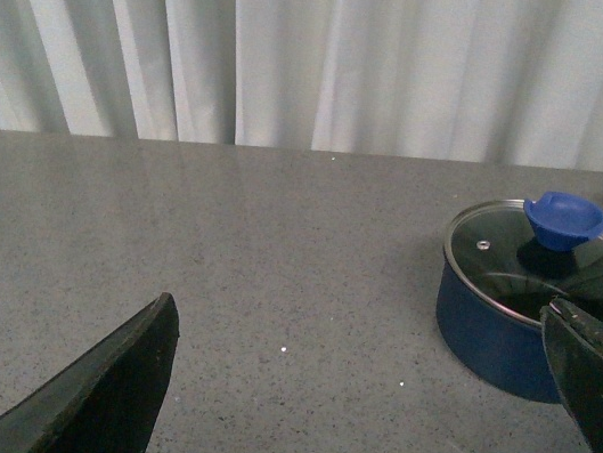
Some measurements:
**Do you think the point at (26, 62) or the point at (379, 401) is closer to the camera?**
the point at (379, 401)

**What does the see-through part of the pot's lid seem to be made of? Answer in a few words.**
Clear glass

**Tell me the distance between the camera and the pot seen at (497, 336). (Unit: inches)**
approximately 13.4 inches

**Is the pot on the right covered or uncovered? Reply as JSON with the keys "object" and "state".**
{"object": "pot", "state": "covered"}

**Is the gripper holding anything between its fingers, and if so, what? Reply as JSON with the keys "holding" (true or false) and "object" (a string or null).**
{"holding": false, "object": null}

